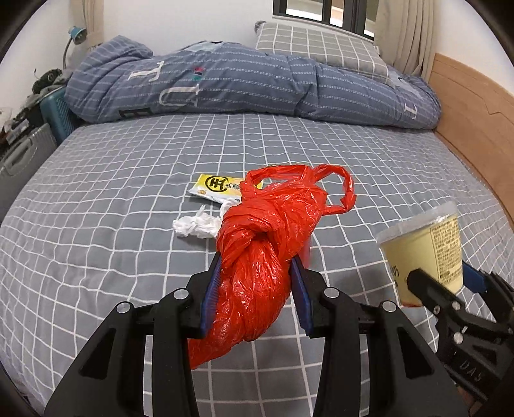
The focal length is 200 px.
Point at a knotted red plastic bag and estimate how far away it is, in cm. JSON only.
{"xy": [265, 230], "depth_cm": 10.2}
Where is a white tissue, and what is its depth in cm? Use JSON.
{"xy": [202, 225], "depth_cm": 22.6}
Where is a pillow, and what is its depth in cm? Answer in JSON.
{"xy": [354, 54], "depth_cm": 57.7}
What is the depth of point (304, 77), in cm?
52.4
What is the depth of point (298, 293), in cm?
8.6
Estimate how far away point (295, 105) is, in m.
0.59
